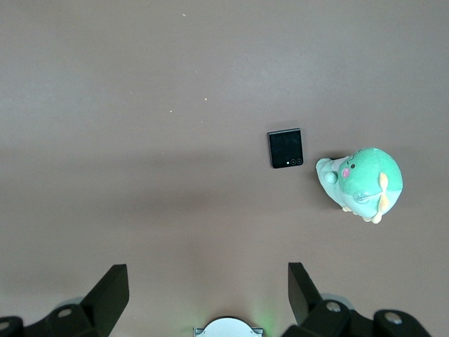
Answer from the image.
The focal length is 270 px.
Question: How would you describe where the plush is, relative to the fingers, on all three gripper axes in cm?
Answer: right by 24.1 centimeters; up by 0.3 centimeters; forward by 29.2 centimeters

